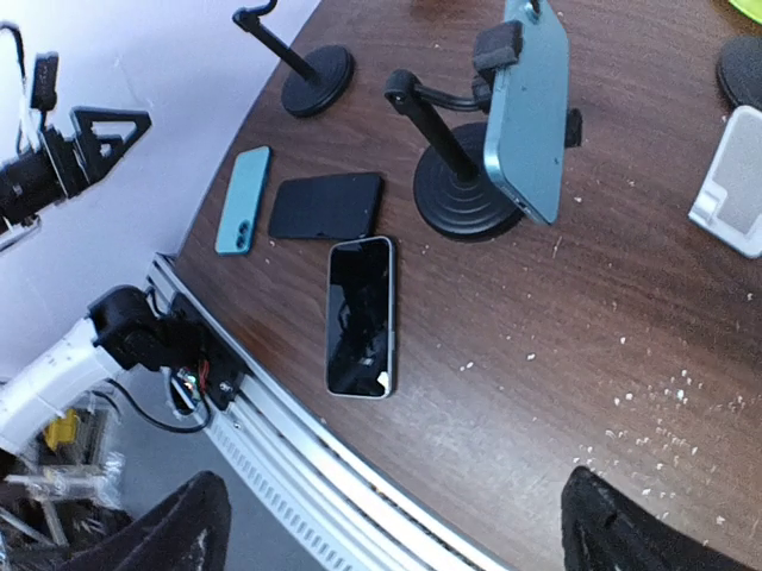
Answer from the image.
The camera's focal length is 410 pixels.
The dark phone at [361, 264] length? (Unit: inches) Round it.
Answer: 6in.
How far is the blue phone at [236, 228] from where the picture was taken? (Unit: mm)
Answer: The depth is 491mm.
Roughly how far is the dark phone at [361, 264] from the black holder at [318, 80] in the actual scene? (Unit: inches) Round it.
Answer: It comes to 10in.
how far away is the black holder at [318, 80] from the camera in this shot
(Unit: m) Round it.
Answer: Around 0.46m.
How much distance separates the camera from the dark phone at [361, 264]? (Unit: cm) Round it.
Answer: The dark phone at [361, 264] sits about 38cm away.
